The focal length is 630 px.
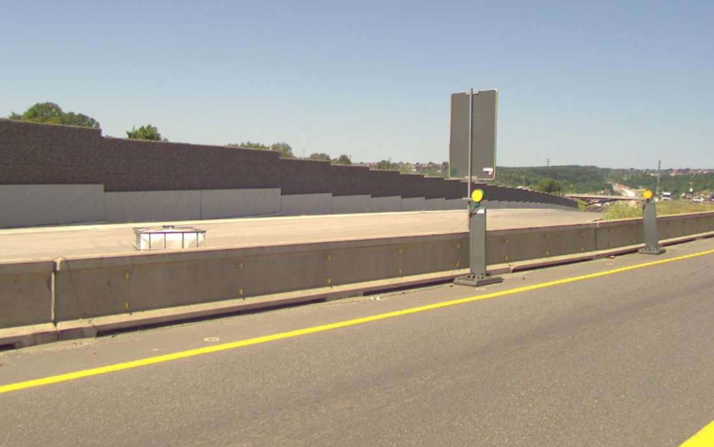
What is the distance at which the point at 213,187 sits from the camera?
44.1m

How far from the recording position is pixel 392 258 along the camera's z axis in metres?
9.67

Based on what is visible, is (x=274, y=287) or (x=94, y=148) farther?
(x=94, y=148)

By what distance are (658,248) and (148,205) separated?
29271mm

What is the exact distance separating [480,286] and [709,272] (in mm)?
4837

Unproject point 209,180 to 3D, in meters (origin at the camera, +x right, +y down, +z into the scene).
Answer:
(-10.40, -2.86, 43.66)

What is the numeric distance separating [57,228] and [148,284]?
2203 centimetres

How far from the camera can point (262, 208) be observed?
49816mm

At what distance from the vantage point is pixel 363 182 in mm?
69299

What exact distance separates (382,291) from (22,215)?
25999mm

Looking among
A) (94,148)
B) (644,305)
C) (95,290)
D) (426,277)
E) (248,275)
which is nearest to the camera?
(95,290)

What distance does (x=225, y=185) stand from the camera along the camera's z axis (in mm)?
45360

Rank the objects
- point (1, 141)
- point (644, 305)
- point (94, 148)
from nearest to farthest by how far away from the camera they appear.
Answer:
point (644, 305), point (1, 141), point (94, 148)

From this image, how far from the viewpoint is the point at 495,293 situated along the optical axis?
9.27 metres

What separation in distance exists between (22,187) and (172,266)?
87.2 ft

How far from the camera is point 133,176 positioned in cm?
3662

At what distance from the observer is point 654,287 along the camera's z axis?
33.9 ft

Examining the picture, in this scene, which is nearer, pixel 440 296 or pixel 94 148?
pixel 440 296

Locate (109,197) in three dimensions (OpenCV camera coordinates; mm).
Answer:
(-14044, -1411, 34559)

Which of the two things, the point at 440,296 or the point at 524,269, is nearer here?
the point at 440,296

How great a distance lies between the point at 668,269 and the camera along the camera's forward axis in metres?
12.6

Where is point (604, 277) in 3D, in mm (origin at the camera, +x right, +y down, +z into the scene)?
(4123, 854, 11430)

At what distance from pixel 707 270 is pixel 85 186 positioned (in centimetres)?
2945
